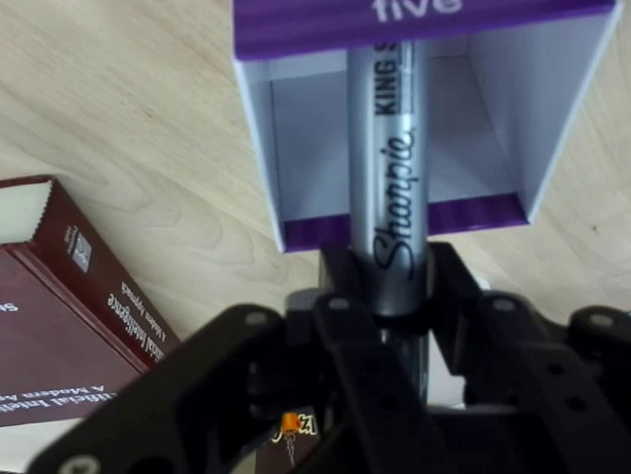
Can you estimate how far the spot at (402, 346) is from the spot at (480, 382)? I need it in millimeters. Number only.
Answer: 31
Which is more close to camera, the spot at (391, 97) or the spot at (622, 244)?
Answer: spot at (391, 97)
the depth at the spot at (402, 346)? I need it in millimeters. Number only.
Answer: 158
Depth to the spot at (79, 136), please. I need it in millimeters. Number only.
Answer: 244
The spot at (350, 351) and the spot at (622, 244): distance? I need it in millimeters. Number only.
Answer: 330
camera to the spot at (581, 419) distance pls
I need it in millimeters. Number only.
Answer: 88
